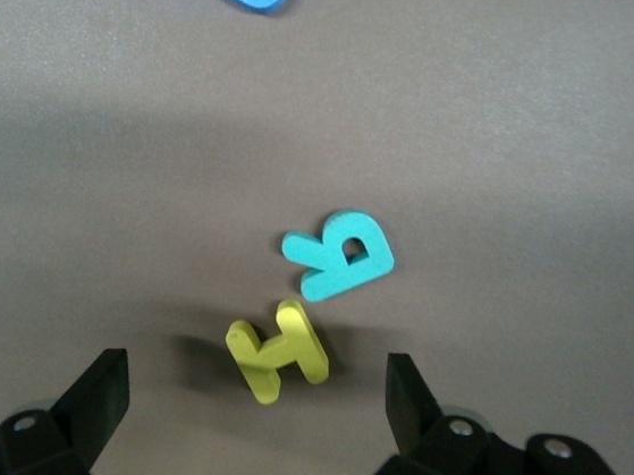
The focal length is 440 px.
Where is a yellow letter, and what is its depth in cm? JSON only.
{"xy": [279, 351], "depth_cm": 15.7}
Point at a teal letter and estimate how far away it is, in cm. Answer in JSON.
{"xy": [339, 255], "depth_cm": 15.0}
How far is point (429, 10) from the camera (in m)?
0.143
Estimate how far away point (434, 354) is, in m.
0.164
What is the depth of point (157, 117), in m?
0.152
